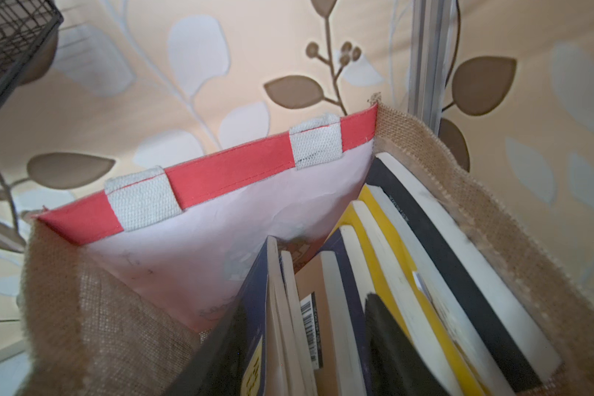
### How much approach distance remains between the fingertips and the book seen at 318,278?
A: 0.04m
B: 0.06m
B

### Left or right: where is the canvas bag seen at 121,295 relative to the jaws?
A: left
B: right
A

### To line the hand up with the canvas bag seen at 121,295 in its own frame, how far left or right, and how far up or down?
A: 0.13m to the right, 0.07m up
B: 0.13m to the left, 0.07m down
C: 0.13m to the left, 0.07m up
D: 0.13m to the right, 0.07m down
B

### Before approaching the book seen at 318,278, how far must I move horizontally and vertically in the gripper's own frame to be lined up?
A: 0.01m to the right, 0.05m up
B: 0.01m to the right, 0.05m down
B

